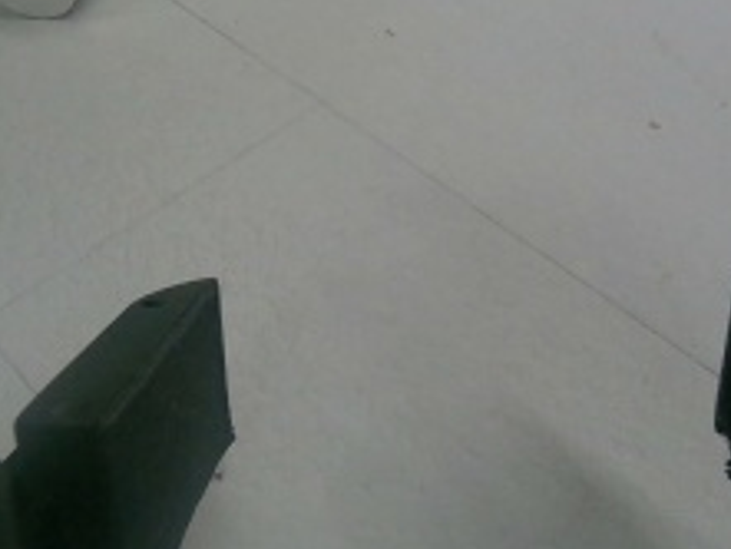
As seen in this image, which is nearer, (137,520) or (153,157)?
(137,520)

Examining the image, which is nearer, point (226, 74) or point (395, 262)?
point (395, 262)

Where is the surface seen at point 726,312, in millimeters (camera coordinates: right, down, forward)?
(76, 8, 147)

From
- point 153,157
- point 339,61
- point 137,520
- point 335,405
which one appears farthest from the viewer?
point 339,61

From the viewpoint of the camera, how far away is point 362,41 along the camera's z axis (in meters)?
0.198

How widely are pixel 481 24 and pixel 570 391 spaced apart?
0.379 ft

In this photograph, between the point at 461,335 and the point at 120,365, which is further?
the point at 461,335

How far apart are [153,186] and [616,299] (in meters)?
0.106

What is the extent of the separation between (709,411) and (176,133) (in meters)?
0.134

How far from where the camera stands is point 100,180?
16.9 centimetres

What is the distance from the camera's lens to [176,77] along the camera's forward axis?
0.190m

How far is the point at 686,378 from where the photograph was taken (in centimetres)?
13.8

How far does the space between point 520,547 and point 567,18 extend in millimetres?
151

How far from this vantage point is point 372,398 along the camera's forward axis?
0.136 m

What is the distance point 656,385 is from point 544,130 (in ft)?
0.236

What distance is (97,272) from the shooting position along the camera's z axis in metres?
0.153

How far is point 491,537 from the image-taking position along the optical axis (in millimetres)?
120

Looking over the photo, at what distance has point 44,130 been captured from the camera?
0.585 ft

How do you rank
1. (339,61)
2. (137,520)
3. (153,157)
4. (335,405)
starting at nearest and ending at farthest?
1. (137,520)
2. (335,405)
3. (153,157)
4. (339,61)

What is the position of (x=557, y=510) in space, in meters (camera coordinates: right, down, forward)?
(0.034, 0.041, 0.123)

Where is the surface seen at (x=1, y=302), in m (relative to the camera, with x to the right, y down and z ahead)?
(-0.073, 0.006, 0.149)

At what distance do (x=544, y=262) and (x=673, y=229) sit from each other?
3.3 cm

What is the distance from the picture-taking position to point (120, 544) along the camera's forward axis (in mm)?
68
